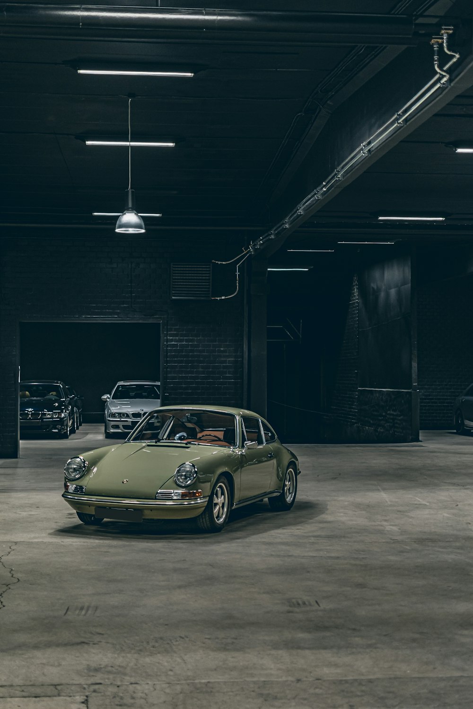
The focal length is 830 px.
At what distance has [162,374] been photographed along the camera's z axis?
16562 mm

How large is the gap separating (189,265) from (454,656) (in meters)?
12.9

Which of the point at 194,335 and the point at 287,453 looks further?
the point at 194,335

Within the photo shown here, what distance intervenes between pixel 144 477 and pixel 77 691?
13.1 ft

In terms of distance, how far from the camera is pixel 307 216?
12.5 meters

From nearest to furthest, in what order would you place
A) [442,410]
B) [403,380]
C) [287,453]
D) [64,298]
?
1. [287,453]
2. [64,298]
3. [403,380]
4. [442,410]

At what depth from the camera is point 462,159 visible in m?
12.5

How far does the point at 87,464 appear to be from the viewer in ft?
27.1

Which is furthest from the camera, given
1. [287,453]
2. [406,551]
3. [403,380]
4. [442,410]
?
[442,410]

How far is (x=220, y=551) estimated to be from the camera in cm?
721

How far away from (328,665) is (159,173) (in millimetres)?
10222

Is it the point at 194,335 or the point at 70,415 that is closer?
the point at 194,335

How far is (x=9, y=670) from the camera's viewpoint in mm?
4180

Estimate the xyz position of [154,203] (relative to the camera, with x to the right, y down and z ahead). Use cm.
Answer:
(-151, -279, 1540)

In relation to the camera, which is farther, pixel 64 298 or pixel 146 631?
pixel 64 298

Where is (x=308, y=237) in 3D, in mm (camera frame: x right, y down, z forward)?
(1559, -2520, 18016)

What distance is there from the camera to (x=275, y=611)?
5.34 meters

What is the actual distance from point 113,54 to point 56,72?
905 mm

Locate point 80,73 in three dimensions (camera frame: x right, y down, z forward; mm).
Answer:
(-1656, -2989, 8859)

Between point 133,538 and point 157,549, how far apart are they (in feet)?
1.80

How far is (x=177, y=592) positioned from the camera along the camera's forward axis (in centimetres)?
582

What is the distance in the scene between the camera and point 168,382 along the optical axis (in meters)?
16.6

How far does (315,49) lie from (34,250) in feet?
31.1
